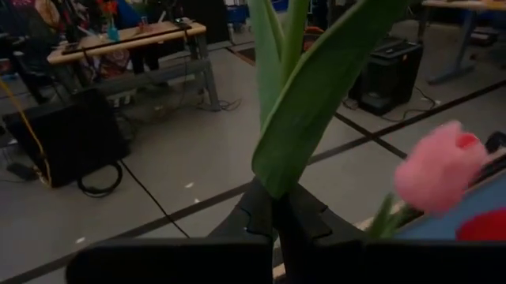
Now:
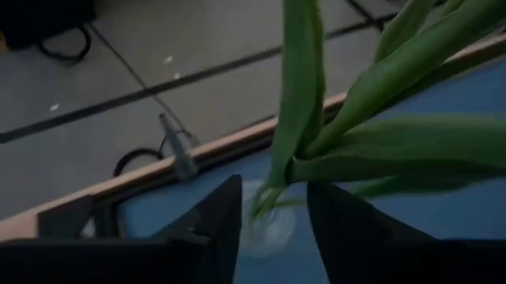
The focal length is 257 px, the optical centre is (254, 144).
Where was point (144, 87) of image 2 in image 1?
[165, 213]
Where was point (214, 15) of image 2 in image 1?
[229, 144]
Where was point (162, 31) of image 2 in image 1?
[184, 161]
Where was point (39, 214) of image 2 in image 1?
out of view
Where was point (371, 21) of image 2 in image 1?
[369, 136]
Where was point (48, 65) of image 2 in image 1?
[82, 199]
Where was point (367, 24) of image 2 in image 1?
[366, 139]
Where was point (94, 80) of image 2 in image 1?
[120, 210]
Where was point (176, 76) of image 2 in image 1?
[196, 201]
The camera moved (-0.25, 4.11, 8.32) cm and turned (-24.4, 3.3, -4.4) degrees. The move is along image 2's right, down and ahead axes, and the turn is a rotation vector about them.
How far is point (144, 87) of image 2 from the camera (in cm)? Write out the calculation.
Match in image 1: (165, 213)
Lens distortion: small
Without the rotation = (165, 213) rotated by (24.4, -3.3, 4.4) degrees = (149, 94)
Parallax in y = 94 - 87 = 7 px, too small to triangulate
Depth ≈ 157.5 cm
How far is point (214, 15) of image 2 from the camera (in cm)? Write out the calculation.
Match in image 1: (229, 144)
Lens distortion: small
Without the rotation = (229, 144) rotated by (24.4, -3.3, 4.4) degrees = (215, 24)
Parallax in y = 24 - 15 = 9 px, too small to triangulate
Depth ≈ 196.2 cm
